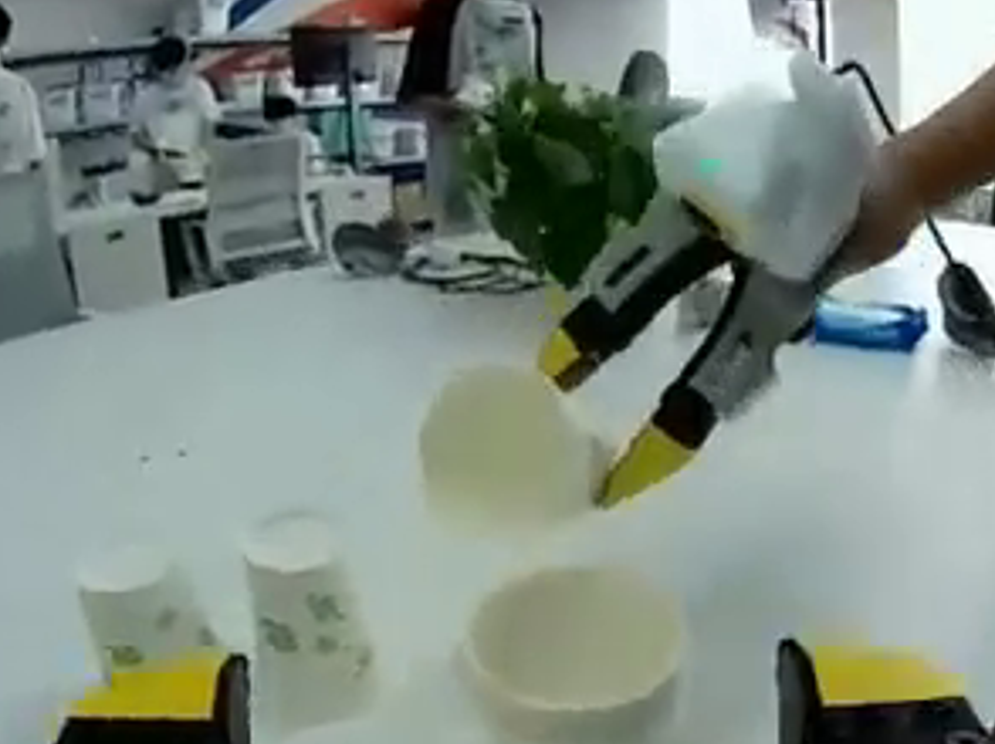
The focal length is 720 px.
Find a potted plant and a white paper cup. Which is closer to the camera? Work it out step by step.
Potted plant: at (563, 170), depth ≈ 81.2 cm
White paper cup: at (577, 644), depth ≈ 23.6 cm
Depths: 23.6 < 81.2
Closer: white paper cup
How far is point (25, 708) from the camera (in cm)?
27.3
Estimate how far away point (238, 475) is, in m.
0.539
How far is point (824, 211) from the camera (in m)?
0.242
